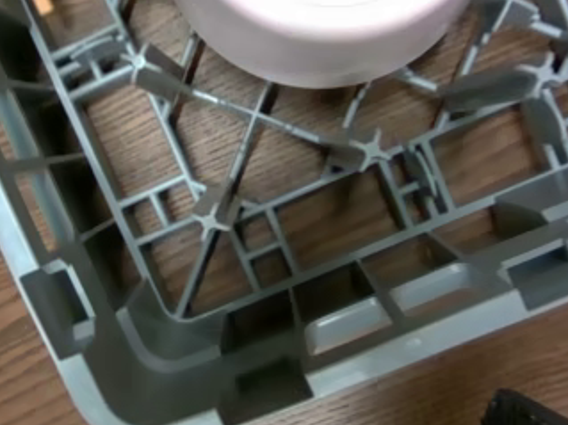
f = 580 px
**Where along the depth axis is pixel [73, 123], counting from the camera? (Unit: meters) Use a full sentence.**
Pixel [73, 123] lies at roughly 0.244 m from the camera.

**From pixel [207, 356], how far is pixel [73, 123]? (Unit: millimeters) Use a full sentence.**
Between pixel [207, 356] and pixel [73, 123], the distance is 116 mm.

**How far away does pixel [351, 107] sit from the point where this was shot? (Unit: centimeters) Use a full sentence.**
Looking through the camera, pixel [351, 107] is about 25.1 cm away.

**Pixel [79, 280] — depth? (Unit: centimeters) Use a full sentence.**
The range from the camera to pixel [79, 280] is 19.4 cm.

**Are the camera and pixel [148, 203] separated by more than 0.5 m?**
no

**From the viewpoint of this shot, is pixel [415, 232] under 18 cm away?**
no

